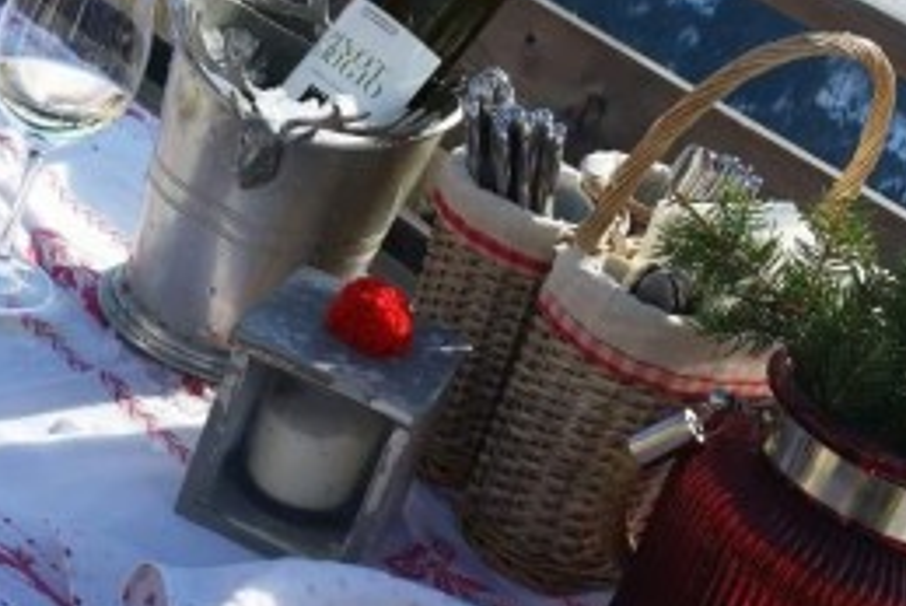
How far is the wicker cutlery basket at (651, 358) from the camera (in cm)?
113.7
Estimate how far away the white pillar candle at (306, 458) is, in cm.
105.7
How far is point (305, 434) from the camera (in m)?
1.06
